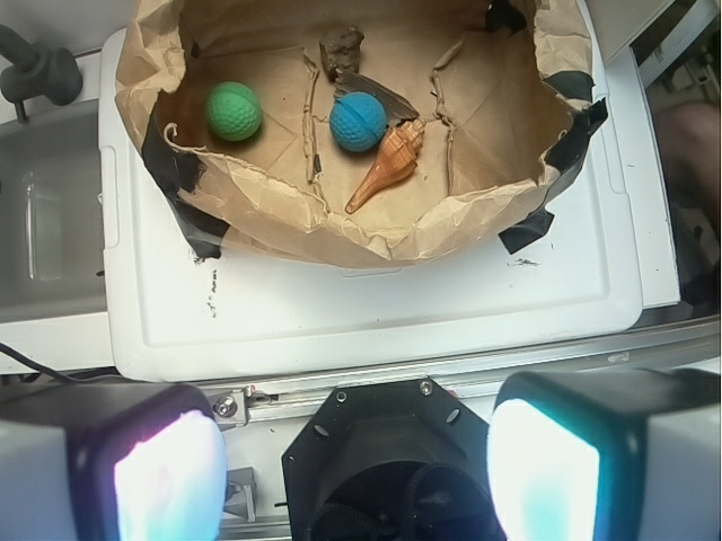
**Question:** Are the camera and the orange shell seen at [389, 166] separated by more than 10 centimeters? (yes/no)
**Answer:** Yes.

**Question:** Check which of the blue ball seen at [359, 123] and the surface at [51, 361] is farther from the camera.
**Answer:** surface at [51, 361]

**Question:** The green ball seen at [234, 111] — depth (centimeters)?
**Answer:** 25.3

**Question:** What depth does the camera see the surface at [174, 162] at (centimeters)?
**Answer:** 17.0

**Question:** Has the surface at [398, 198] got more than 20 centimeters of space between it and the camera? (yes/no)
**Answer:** Yes.

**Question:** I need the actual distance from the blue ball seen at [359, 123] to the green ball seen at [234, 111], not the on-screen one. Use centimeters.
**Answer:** 8.7

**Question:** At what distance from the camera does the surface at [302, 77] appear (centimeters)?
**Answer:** 29.0

